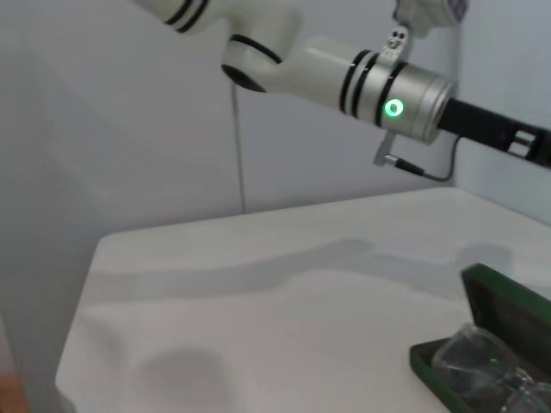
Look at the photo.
I want the one farther from the camera, the point at column 4, row 97 or the point at column 318, row 123. the point at column 318, row 123
The point at column 91, row 268 is how far from the camera? roughly 62.0 centimeters
The point at column 290, row 249 is how far from the camera? roughly 64.9 centimeters
Using depth, how far is the point at column 318, row 123 from the point at column 203, row 169? roughly 19.5 centimeters
camera to the point at column 244, row 144 distance pls roughly 79.3 centimeters
How far is the point at column 203, row 169 from me, looking through this camera? roughly 78.6 centimeters
I need to know if the point at column 176, row 96 is closer than 30 centimeters to the camera. Write 1 for yes and 0 for no. 0
